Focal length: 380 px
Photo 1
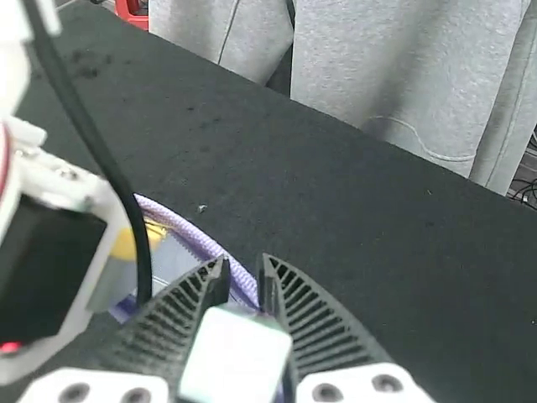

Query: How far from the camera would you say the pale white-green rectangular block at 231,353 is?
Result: 8.3cm
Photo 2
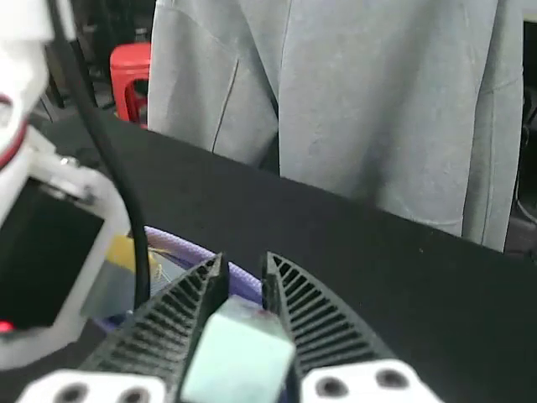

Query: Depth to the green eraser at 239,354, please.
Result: 8.4cm
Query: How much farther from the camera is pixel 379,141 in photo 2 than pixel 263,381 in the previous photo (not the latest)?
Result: 50.3cm
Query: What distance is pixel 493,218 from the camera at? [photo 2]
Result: 59.5cm
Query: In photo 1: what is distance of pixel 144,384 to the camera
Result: 7.3cm
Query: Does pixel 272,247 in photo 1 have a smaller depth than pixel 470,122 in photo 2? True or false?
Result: true
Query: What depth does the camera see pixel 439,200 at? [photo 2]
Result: 57.3cm
